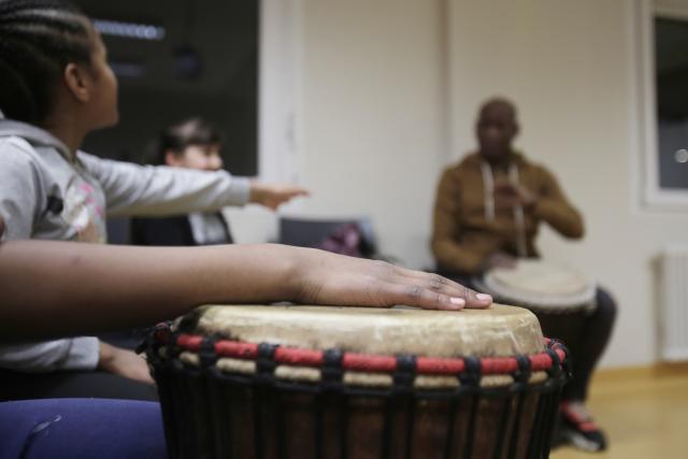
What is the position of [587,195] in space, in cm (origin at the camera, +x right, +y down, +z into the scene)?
(134, -19, 303)

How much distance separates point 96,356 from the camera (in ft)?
2.93

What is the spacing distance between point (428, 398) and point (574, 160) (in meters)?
2.82

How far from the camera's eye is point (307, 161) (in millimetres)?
2668

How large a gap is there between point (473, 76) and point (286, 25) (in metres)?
0.98

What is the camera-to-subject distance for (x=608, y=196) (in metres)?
3.07

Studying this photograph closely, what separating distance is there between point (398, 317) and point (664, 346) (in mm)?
3111

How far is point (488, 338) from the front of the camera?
1.77 feet

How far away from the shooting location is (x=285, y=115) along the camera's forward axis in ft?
9.05

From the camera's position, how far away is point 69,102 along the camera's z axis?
3.10 ft

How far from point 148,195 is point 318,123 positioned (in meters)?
1.56

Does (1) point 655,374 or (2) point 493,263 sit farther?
(1) point 655,374

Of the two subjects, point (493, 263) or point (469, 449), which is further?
point (493, 263)

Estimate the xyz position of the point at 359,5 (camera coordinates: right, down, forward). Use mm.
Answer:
(78, -1113, 2750)

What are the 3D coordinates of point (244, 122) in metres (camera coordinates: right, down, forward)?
(-0.50, -0.55, 2.80)

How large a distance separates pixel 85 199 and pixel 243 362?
1.94ft

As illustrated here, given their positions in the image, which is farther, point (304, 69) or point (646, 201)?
point (646, 201)

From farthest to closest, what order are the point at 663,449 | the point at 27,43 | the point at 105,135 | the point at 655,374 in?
1. the point at 655,374
2. the point at 105,135
3. the point at 663,449
4. the point at 27,43

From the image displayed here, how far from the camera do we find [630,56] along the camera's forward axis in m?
3.15

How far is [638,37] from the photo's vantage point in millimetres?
3189

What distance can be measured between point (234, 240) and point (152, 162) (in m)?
0.49

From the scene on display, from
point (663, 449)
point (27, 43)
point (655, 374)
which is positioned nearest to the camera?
point (27, 43)

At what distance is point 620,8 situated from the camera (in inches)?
123
